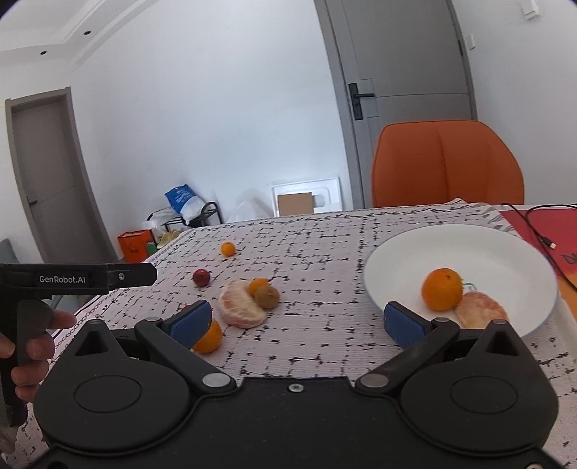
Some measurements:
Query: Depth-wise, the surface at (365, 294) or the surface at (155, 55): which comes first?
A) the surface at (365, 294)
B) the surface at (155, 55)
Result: A)
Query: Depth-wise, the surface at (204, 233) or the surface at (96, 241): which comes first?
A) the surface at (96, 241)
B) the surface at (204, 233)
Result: B)
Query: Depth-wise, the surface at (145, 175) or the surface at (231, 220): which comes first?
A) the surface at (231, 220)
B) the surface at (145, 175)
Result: A)
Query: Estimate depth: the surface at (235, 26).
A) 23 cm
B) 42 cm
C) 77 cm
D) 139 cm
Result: D)
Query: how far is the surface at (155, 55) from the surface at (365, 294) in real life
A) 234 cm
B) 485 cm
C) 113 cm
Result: A)
